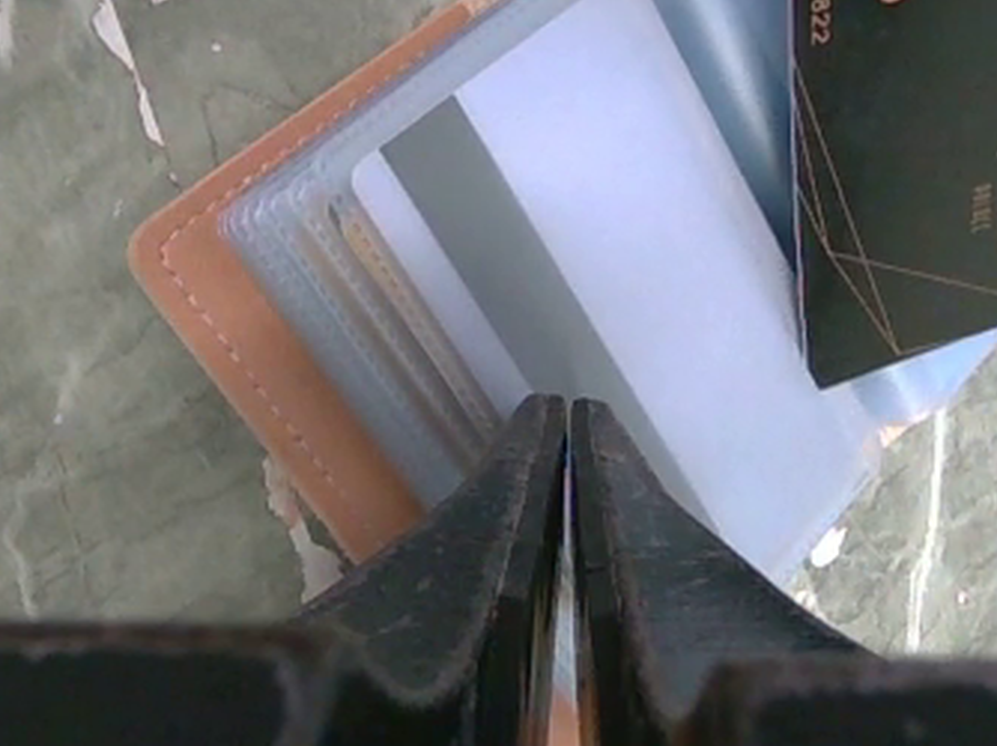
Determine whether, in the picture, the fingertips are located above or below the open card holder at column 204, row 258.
below
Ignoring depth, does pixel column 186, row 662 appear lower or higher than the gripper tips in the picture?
lower
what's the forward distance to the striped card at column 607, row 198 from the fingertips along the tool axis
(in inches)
1.2 in
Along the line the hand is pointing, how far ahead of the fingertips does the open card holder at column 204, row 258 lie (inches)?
0.5 in
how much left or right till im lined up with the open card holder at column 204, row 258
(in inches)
left 1.9 in
